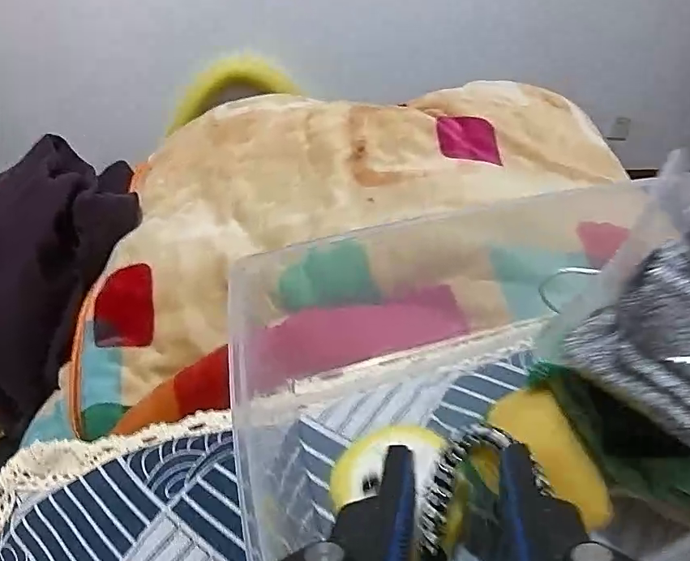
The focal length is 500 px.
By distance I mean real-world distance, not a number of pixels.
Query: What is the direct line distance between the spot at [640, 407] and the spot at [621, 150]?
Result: The spot at [621, 150] lies at a distance from the spot at [640, 407] of about 181 centimetres.
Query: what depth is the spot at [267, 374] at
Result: The distance between the lens and the spot at [267, 374] is 18 centimetres.
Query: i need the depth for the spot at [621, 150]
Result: Seen from the camera, the spot at [621, 150] lies at a depth of 158 centimetres.
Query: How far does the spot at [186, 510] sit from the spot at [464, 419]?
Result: The estimated distance from the spot at [186, 510] to the spot at [464, 419] is 13 centimetres.
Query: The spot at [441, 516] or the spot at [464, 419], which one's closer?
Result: For the spot at [464, 419] versus the spot at [441, 516], closer to the camera is the spot at [441, 516].
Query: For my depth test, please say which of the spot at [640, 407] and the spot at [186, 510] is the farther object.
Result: Looking at the spot at [640, 407] and the spot at [186, 510], the one further back is the spot at [186, 510].
